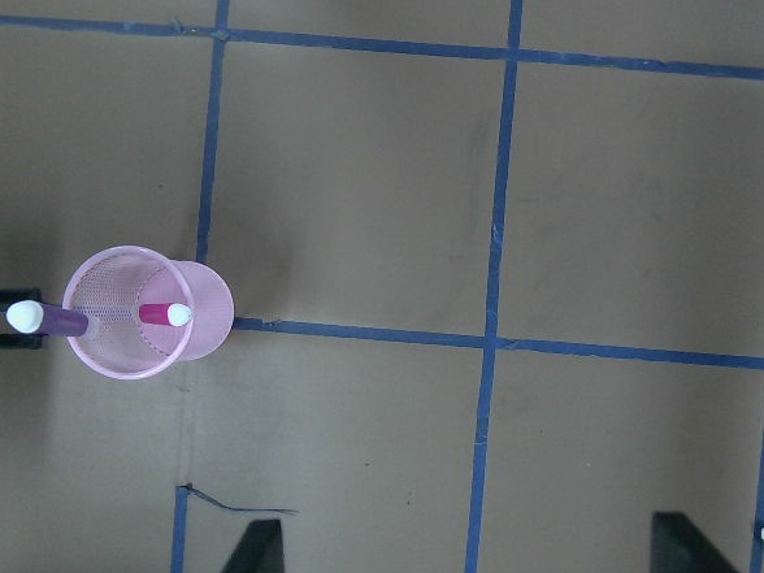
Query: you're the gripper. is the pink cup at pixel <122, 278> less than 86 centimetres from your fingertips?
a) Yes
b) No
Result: a) Yes
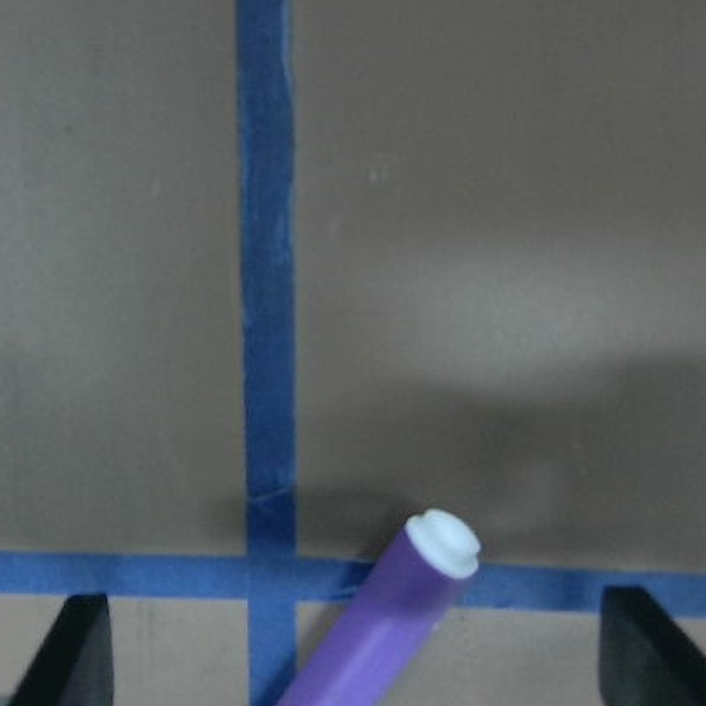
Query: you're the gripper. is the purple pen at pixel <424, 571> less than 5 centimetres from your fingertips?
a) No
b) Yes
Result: b) Yes
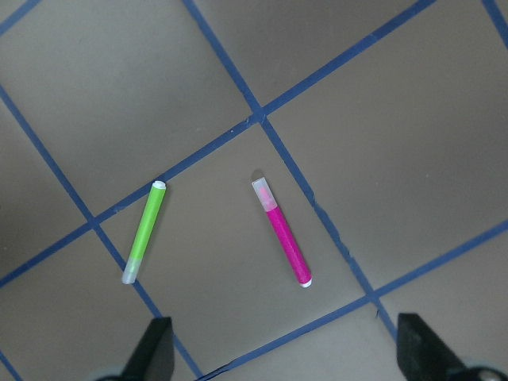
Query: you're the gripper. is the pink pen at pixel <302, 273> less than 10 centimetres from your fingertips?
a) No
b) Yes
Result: a) No
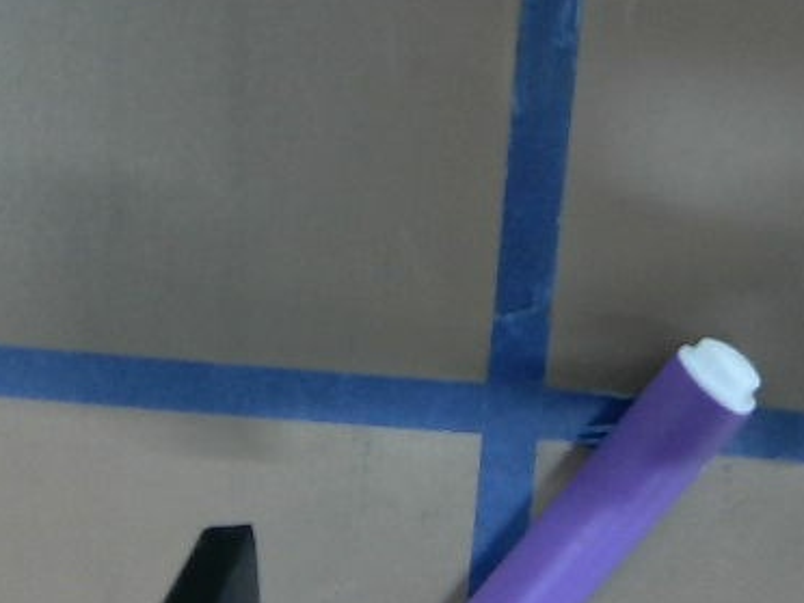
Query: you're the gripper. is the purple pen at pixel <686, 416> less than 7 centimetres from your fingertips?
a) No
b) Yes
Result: b) Yes
